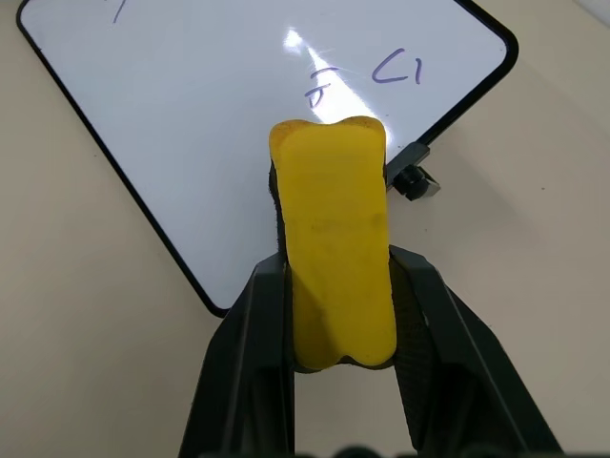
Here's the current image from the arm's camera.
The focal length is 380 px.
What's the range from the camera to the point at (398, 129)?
18.3 cm
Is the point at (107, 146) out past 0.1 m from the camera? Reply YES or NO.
YES
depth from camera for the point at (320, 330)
7.9 cm
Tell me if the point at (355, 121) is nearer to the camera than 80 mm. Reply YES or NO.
NO
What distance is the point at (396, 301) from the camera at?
8.3 cm
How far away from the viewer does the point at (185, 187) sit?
21.9 cm
